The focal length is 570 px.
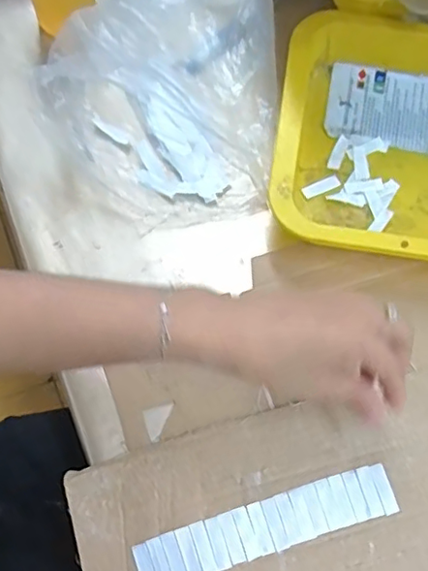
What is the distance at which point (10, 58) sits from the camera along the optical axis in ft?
1.76

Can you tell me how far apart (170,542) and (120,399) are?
4.29 inches

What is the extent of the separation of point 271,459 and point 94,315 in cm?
16.5

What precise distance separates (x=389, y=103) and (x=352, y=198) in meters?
0.10

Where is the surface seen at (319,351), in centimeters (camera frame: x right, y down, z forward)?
(5.9, 3.9, 31.3)

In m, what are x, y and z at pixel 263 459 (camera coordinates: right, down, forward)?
(0.036, 0.127, 0.392)

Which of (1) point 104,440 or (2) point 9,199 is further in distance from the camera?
(2) point 9,199

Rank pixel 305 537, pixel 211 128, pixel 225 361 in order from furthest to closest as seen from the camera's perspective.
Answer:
pixel 211 128 → pixel 305 537 → pixel 225 361

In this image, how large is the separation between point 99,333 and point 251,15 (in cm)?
27.4

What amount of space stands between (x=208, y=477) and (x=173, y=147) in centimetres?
26.4

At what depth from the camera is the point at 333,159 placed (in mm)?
484

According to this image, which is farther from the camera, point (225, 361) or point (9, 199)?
point (9, 199)

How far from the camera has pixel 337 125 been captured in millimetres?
499

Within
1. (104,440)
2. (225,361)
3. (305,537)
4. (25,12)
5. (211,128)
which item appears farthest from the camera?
(25,12)

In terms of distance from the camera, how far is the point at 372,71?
0.52m

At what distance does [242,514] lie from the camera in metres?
0.38

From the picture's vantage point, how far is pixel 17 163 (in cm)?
49.1

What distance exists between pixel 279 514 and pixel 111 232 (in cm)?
25.3

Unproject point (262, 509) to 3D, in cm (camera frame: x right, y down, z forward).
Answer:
(3.5, 15.9, 37.7)

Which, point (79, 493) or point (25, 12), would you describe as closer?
point (79, 493)

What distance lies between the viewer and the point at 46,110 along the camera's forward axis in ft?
1.53

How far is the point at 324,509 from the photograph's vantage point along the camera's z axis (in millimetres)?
375

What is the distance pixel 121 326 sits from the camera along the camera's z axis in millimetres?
324
